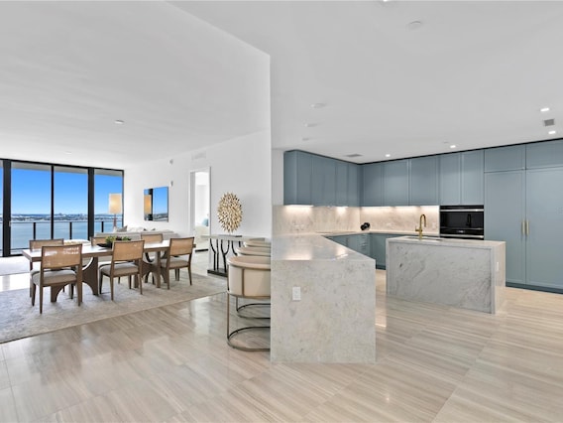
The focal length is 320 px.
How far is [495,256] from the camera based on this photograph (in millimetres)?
4083

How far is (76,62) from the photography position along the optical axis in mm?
3085

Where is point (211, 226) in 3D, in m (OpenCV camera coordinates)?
(-1.56, 0.34, 7.03)

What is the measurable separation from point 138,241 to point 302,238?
2.48 metres

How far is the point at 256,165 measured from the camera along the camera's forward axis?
614 cm

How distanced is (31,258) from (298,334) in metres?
3.68

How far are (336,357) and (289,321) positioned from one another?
49cm

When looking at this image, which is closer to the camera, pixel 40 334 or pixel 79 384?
pixel 79 384

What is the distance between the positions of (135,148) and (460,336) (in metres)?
7.14

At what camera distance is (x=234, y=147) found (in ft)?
21.5

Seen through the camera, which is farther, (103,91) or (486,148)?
(486,148)

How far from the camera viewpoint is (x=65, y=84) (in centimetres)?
364

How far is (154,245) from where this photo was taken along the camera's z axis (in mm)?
5148

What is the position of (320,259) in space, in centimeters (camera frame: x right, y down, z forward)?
(33, 41, 268)

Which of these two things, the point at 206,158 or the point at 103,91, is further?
the point at 206,158

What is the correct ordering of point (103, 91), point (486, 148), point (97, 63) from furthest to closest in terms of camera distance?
1. point (486, 148)
2. point (103, 91)
3. point (97, 63)

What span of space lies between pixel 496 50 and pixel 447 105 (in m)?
1.31

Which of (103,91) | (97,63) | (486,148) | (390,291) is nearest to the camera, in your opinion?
(97,63)

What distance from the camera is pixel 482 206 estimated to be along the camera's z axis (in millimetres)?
6004

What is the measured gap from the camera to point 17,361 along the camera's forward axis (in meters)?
2.63

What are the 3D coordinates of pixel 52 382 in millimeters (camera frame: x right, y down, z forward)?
(-1689, 1258, 2306)

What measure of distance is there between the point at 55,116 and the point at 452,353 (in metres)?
6.05

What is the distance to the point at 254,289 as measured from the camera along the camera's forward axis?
9.56 feet
